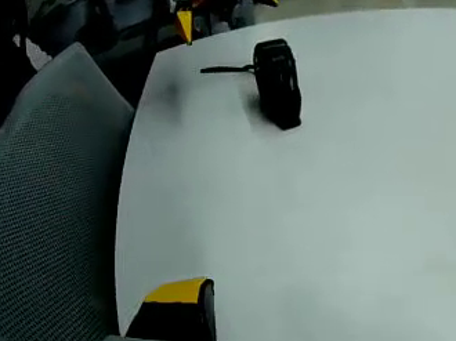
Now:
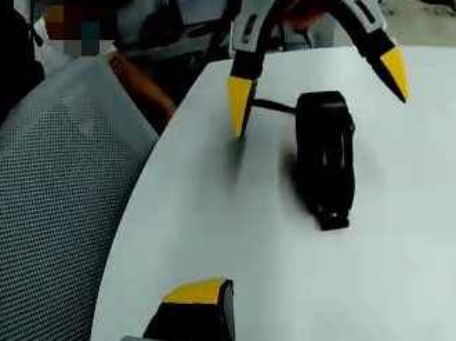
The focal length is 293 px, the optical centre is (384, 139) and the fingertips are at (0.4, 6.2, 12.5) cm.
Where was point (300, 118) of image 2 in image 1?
[258, 62]
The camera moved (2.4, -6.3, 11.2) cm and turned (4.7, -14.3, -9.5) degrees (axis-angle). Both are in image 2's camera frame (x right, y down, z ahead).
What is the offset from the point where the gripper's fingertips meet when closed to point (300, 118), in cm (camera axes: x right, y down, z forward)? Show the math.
Same point in image 1: (258, 62)
Lens distortion: too large to triangulate
Depth by eye ≈ 22.6 cm
Right of the camera = (x - centre x) * depth / focal length = (300 - 384) * 22.6 / 293 = -6.5 cm
Down from the camera = (y - centre y) * depth / focal length = (118 - 139) * 22.6 / 293 = -1.6 cm
Offset = (right, down, depth) - fingertips = (-6.5, -1.6, 22.6) - (0.4, 6.2, 12.5) = (-6.9, -7.8, 10.1) cm
Between the fingers? no
